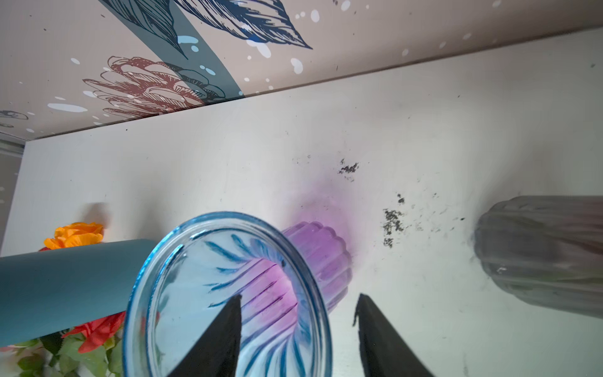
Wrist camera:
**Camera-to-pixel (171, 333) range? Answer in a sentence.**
That's 11.0 cm.

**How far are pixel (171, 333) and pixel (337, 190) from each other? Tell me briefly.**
Estimated: 24.2 cm.

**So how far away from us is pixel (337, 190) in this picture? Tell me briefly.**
Estimated at 30.9 cm.

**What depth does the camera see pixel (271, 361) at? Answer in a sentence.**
The depth is 12.2 cm.

